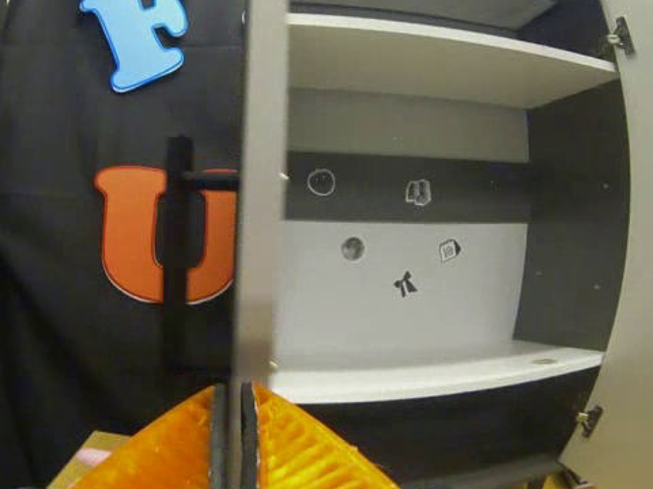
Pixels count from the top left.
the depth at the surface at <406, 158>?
0.695 m
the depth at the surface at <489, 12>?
0.582 m
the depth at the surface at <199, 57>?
0.786 m
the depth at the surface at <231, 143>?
0.815 m
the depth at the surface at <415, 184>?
0.705 m
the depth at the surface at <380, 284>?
0.728 m
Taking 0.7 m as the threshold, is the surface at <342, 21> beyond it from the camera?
Nope
